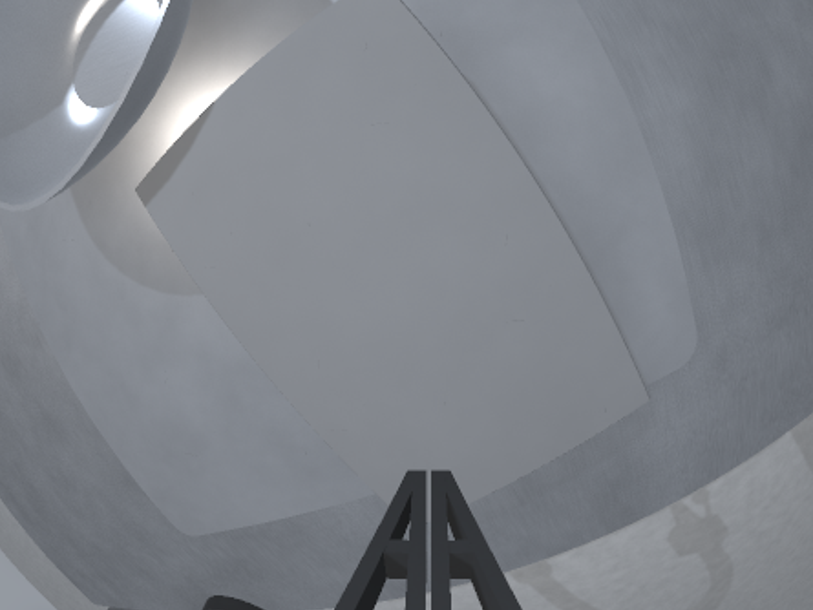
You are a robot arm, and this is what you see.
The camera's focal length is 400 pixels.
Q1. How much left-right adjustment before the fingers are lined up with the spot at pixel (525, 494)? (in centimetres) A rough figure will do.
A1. 6 centimetres to the right

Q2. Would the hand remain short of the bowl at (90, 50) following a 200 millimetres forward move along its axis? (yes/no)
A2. no

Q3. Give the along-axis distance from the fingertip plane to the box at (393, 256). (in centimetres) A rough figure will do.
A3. 6 centimetres

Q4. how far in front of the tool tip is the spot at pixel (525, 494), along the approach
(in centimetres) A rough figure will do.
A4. 10 centimetres

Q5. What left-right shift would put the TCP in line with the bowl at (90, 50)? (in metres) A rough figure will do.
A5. 0.20 metres to the left

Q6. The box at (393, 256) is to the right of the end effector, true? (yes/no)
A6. no

